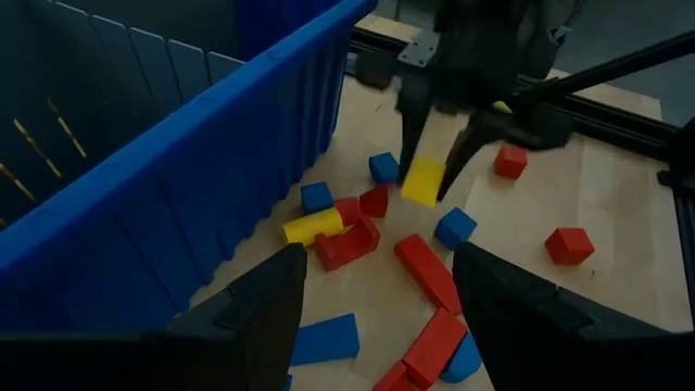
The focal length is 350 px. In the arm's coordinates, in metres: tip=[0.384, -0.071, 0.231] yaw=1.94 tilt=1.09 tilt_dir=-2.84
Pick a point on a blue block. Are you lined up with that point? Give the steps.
Blue block: pixel (327, 341)
Spot straight below the gripper: below the picture
Gap right in the picture ≈ -0.002 m
Gap up in the picture ≈ 0.052 m
Picture right, in the arm's axes = (cos(yaw), sin(yaw)) = (cos(1.94), sin(1.94)) = (-0.361, 0.933)
Picture up, in the arm's axes = (-sin(yaw), cos(yaw)) = (-0.933, -0.361)
Move = gap right × picture right + gap up × picture up = -0.002 × (-0.361, 0.933) + 0.052 × (-0.933, -0.361) = (-0.048, -0.021) m
Target = tip + move = (0.384, -0.071) + (-0.048, -0.021) = (0.336, -0.092) m
Length of the move = √((-0.048)² + (-0.021)²) = 0.052 m
Lined up (within 0.02 m)? 0.052 ≥ 0.02, so no
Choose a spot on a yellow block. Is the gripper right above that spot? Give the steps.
Yellow block: pixel (321, 222)
Spot straight below the gripper: below the picture
Gap right in the picture ≈ -0.014 m
Gap up in the picture ≈ 0.167 m
Picture right, in the arm's axes = (cos(yaw), sin(yaw)) = (cos(1.94), sin(1.94)) = (-0.361, 0.933)
Picture up, in the arm's axes = (-sin(yaw), cos(yaw)) = (-0.933, -0.361)
Move = gap right × picture right + gap up × picture up = -0.014 × (-0.361, 0.933) + 0.167 × (-0.933, -0.361) = (-0.151, -0.073) m
Target = tip + move = (0.384, -0.071) + (-0.151, -0.073) = (0.233, -0.144) m
Length of the move = √((-0.151)² + (-0.073)²) = 0.168 m
Lined up (within 0.02 m)? 0.168 ≥ 0.02, so no
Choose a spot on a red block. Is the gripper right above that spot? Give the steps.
Red block: pixel (428, 270)
Spot straight below the gripper: below the picture
Gap right in the picture ≈ 0.096 m
Gap up in the picture ≈ 0.124 m
Picture right, in the arm's axes = (cos(yaw), sin(yaw)) = (cos(1.94), sin(1.94)) = (-0.361, 0.933)
Picture up, in the arm's axes = (-sin(yaw), cos(yaw)) = (-0.933, -0.361)
Move = gap right × picture right + gap up × picture up = 0.096 × (-0.361, 0.933) + 0.124 × (-0.933, -0.361) = (-0.150, 0.045) m
Target = tip + move = (0.384, -0.071) + (-0.150, 0.045) = (0.234, -0.026) m
Length of the move = √((-0.150)² + 0.045²) = 0.157 m
Lined up (within 0.02 m)? 0.157 ≥ 0.02, so no
